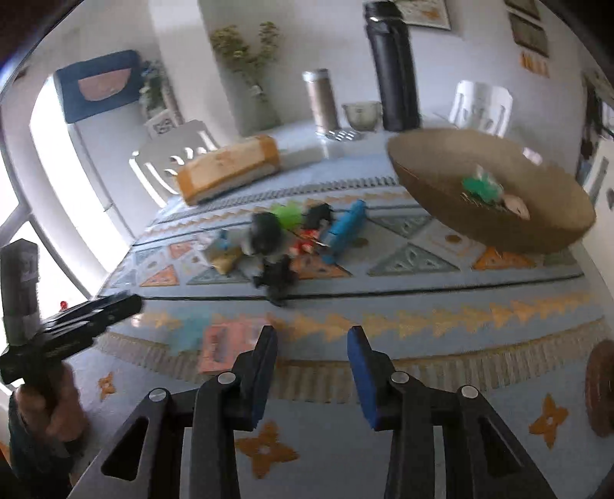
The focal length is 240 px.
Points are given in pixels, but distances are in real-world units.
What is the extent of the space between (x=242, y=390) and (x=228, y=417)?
0.038 feet

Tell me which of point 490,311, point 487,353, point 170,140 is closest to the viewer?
point 487,353

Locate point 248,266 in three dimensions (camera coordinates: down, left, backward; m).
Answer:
(-0.007, 0.065, -0.244)

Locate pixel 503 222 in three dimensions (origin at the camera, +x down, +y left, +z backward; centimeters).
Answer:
(-3.5, -13.5, -12.1)

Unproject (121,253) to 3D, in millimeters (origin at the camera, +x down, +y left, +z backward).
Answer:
(-95, 951, -918)

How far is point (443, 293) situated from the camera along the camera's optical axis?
0.170 m

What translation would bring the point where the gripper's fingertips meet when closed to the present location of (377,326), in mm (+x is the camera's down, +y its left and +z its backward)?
(3, -48, -35)

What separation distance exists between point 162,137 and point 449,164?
2.695 ft

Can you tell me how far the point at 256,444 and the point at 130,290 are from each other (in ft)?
0.928

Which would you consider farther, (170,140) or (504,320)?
(170,140)

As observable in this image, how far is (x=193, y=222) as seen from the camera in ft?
1.172

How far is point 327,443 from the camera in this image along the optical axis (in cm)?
11.5

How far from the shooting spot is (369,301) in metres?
0.182

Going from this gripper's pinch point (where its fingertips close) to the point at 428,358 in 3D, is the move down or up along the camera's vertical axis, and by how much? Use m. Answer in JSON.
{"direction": "down", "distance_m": 0.021}

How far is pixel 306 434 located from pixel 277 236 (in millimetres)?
185

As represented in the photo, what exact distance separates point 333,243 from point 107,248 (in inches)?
52.81

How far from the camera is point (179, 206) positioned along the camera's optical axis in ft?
1.416

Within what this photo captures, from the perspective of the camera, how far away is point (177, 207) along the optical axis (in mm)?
431

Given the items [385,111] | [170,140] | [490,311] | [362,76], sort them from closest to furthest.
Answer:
[490,311], [385,111], [170,140], [362,76]

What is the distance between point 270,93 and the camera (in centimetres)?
76.9

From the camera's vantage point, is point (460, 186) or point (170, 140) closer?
point (460, 186)

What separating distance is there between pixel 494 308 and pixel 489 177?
197 mm

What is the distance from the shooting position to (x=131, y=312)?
0.164m

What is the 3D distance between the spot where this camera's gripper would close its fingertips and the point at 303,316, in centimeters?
5.7

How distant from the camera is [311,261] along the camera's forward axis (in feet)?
0.749

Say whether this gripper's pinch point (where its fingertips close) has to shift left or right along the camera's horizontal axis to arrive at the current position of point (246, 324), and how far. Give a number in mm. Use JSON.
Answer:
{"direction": "left", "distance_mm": 54}

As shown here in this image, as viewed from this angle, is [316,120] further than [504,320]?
Yes
